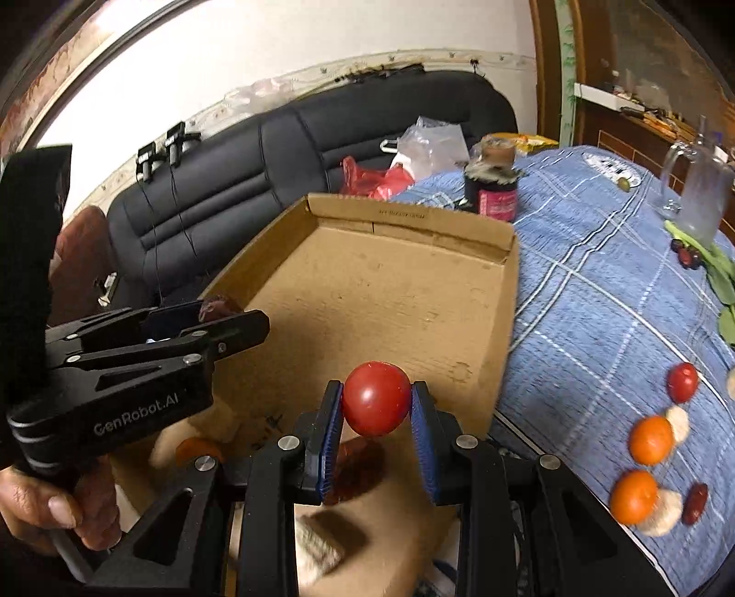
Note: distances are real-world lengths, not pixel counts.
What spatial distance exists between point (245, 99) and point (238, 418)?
103.4 cm

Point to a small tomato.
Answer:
[681, 382]

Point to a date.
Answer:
(694, 503)

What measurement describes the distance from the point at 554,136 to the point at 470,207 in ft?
4.351

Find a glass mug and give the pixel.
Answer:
[700,193]

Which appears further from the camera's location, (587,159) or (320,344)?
(587,159)

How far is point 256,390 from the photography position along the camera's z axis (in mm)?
176

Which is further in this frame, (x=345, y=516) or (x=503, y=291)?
(x=503, y=291)

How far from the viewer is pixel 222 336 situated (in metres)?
0.119

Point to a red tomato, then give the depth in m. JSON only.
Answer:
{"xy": [375, 397], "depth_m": 0.106}

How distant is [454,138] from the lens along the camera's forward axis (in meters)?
0.633

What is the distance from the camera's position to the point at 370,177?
68.6cm

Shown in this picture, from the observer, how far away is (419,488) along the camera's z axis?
0.130 metres

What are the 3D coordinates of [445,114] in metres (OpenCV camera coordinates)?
(0.273, -0.780, 0.864)

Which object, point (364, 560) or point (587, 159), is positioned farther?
point (587, 159)

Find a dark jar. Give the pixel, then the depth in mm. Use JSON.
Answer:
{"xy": [491, 183], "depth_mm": 227}

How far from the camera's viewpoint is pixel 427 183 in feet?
1.036

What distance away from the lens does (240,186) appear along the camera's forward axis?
850 mm

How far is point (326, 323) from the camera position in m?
0.205

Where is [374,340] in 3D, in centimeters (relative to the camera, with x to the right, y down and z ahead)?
(0.0, 1.6, 19.1)

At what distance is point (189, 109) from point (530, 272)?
1.324 m

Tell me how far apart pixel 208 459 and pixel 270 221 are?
0.977 m
